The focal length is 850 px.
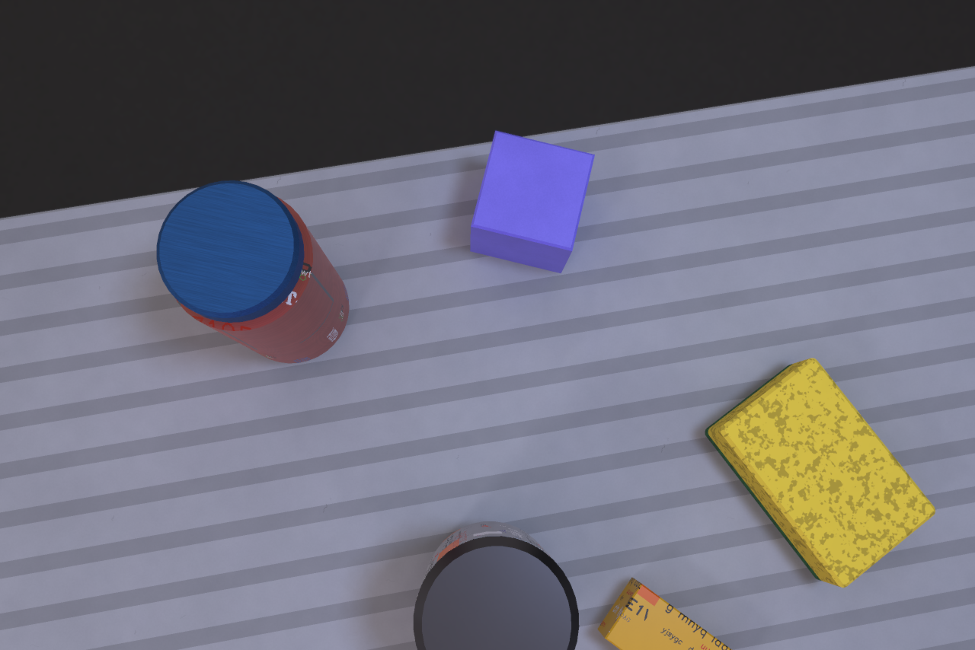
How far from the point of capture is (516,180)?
463 mm

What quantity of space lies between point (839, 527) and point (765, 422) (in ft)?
0.223

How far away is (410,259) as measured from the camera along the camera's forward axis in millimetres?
512

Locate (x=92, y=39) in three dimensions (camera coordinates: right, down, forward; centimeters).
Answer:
(-64.9, -46.9, 139.2)

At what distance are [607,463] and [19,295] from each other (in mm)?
361

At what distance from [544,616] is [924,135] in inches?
15.23

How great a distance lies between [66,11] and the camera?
139.9 cm

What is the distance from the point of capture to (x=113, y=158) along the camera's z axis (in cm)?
136.0

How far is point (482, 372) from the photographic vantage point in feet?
1.646

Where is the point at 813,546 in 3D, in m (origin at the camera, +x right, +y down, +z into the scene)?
(0.176, 0.119, 0.457)

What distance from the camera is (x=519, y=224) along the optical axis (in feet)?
1.505

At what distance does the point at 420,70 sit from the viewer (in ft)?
4.587

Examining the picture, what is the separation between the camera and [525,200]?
0.461 meters

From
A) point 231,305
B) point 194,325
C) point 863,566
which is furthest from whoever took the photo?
point 194,325

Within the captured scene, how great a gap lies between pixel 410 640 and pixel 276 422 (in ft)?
0.478

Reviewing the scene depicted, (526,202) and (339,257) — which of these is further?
(339,257)

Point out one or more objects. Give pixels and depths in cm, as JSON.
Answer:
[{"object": "block", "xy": [530, 202], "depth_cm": 46.1}, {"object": "can", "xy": [494, 594], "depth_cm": 37.5}]

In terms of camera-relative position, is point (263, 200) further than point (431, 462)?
No
